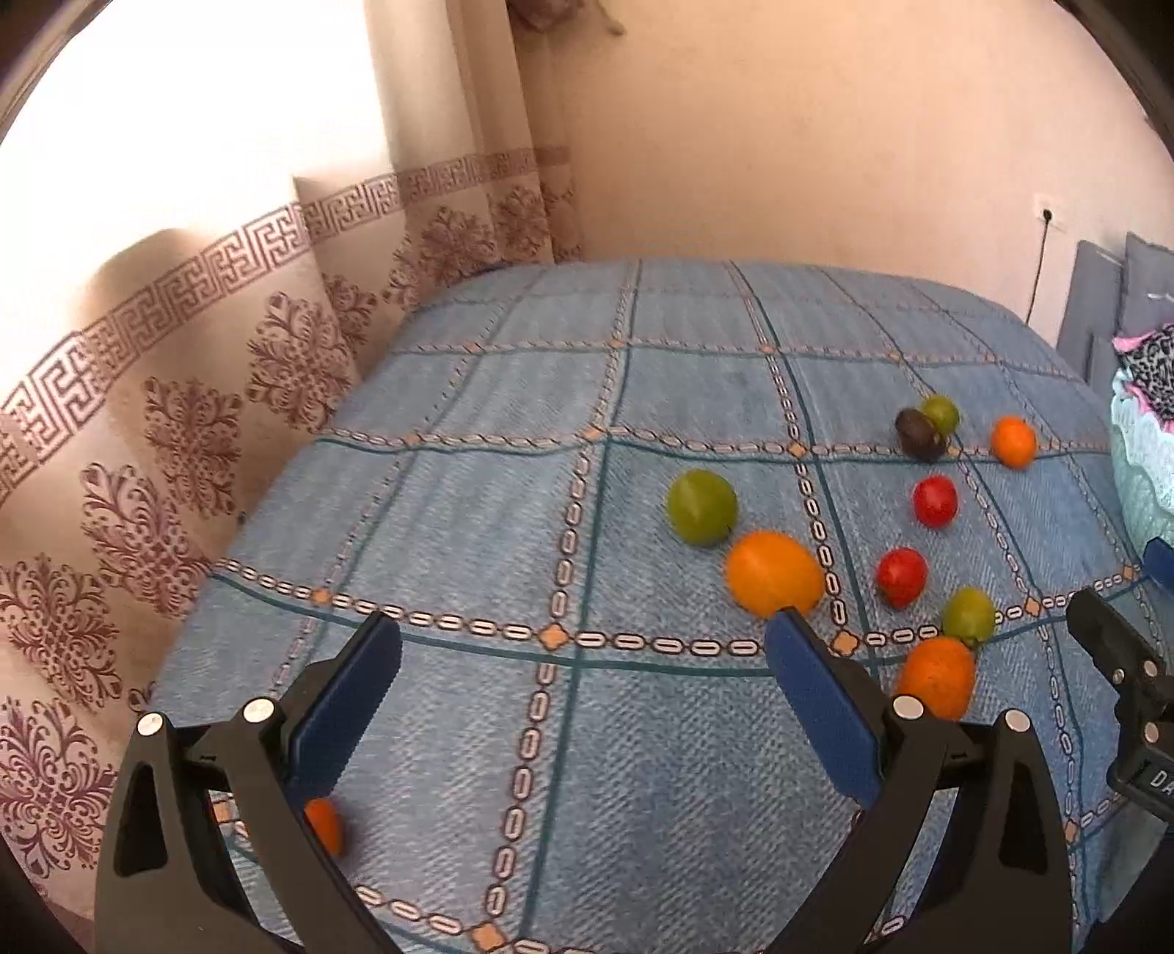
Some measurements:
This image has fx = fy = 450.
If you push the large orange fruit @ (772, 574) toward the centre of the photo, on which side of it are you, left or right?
Right

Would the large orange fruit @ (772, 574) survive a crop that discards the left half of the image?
Yes

